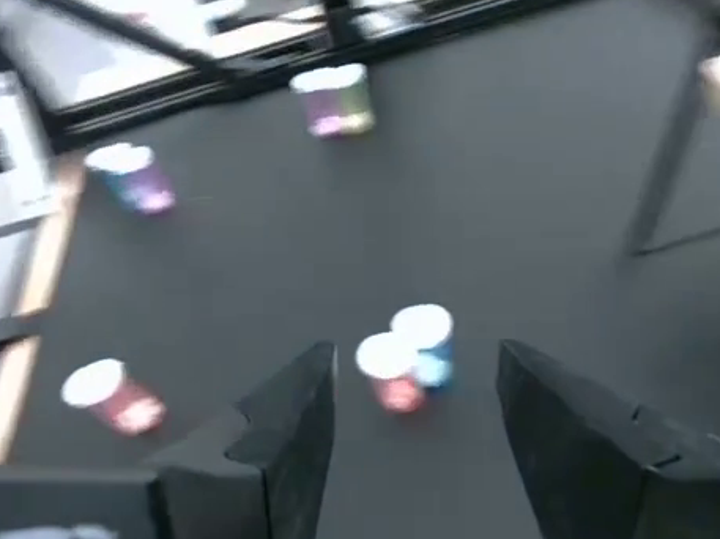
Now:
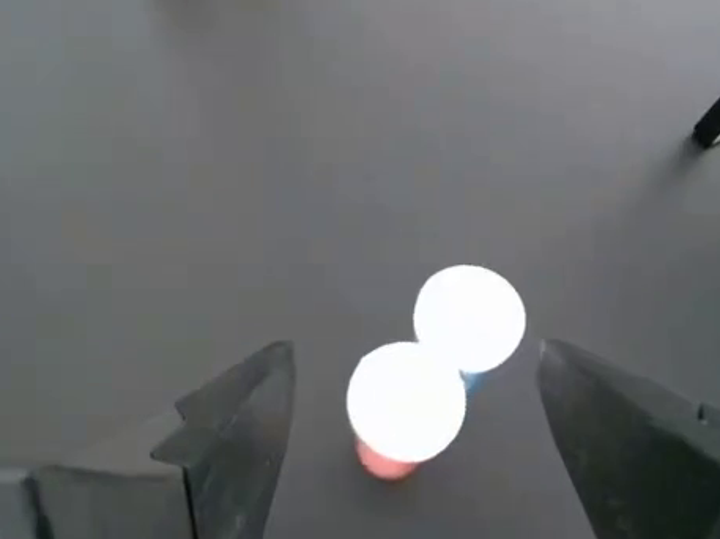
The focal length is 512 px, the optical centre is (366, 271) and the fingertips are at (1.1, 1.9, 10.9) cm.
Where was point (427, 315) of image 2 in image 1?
[398, 322]
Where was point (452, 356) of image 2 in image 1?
[412, 341]
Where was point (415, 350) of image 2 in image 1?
[393, 337]
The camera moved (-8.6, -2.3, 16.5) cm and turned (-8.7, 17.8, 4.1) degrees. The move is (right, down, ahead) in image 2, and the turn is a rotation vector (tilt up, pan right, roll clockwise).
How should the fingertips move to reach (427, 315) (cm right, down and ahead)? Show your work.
Match in image 1: (398, 322)
Lens distortion: small
With the camera's turn undone = (398, 322) rotated by (8.7, -17.8, -4.1) degrees = (237, 247)
Disparity in x = 237 − 427 = -190 px
Pixels from centre = 237 − 366 = -129 px
Depth = (focal length × move right − pixels from centre × move ahead) / disparity = (512 × (-8.6) − (-129) × 16.5) / (-190) = (-4403.2 − (-2128.5)) / (-190) = -2274.7 / (-190) = 12.0 cm
Right of the camera = (x − centre x) × depth / focal length = (427 − 366) × 12.0 / 512 = 1.4 cm
Down from the camera = (y − centre y) × depth / focal length = (315 − 271) × 12.0 / 512 = 1.0 cm
Offset = (right, down, depth) − fingertips = (1.4, 1.0, 12.0) − (1.1, 1.9, 10.9) = (0.3, -0.9, 1.1) cm
Between the fingers? maybe
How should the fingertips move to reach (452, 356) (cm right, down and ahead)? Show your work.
Match in image 1: (412, 341)
Lens distortion: small
With the camera's turn undone = (412, 341) rotated by (8.7, -17.8, -4.1) degrees = (253, 265)
Disparity in x = 253 − 452 = -199 px
Pixels from centre = 253 − 366 = -113 px
Depth = (focal length × move right − pixels from centre × move ahead) / disparity = (512 × (-8.6) − (-113) × 16.5) / (-199) = (-4403.2 − (-1864.5)) / (-199) = -2538.7 / (-199) = 12.8 cm
Right of the camera = (x − centre x) × depth / focal length = (452 − 366) × 12.8 / 512 = 2.1 cm
Down from the camera = (y − centre y) × depth / focal length = (356 − 271) × 12.8 / 512 = 2.1 cm
Offset = (right, down, depth) − fingertips = (2.1, 2.1, 12.8) − (1.1, 1.9, 10.9) = (1.0, 0.2, 1.9) cm
Between the fingers? no
